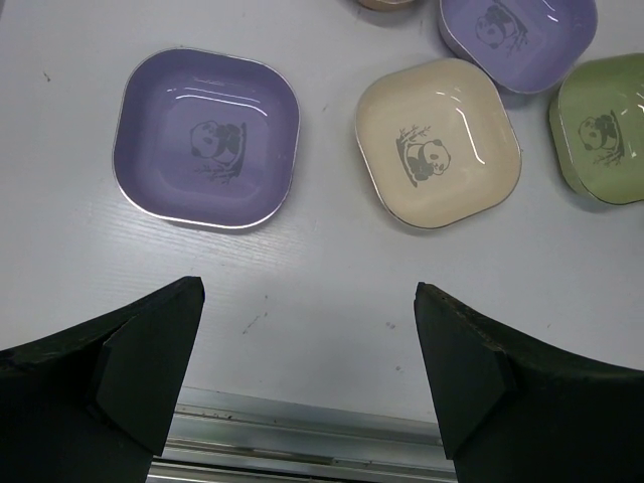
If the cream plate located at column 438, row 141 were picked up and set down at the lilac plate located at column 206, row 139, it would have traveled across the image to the left.
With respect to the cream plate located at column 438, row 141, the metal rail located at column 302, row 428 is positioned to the left in the frame.
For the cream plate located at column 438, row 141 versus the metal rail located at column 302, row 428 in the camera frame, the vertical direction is up.
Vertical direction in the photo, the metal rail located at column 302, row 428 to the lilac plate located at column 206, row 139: up.
